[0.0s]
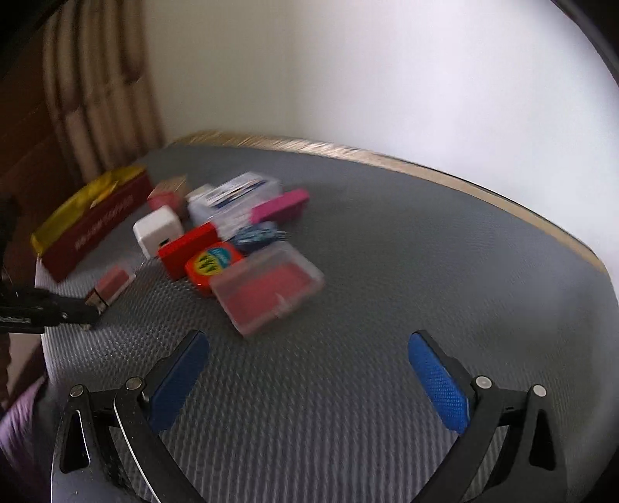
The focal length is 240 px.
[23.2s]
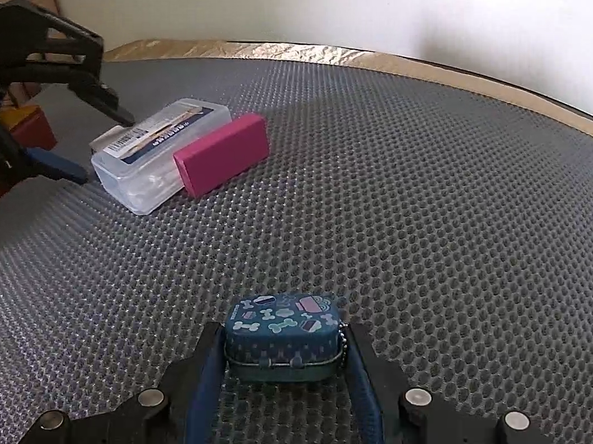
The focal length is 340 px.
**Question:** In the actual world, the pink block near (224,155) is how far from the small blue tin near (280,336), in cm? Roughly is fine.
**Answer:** 14

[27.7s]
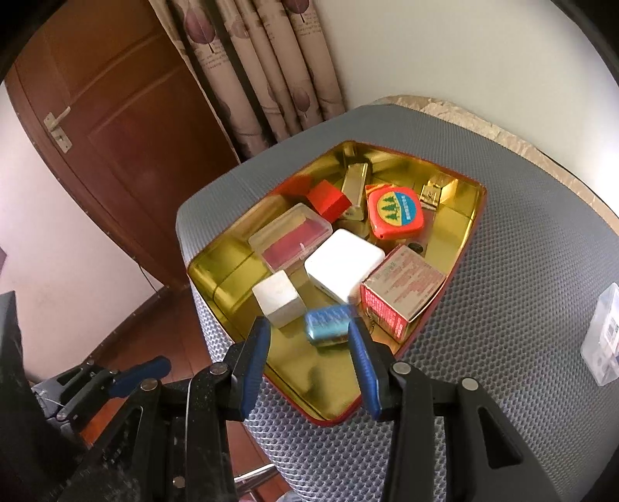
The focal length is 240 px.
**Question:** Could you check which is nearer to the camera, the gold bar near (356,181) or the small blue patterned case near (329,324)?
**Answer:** small blue patterned case

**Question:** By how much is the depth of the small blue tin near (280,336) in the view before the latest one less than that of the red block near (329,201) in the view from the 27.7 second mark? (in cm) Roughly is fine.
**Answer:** 13

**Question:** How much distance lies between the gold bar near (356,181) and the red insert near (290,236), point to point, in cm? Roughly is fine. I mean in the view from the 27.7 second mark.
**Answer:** 10

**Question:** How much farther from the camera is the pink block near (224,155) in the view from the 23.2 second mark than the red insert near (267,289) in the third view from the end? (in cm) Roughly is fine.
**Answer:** 4

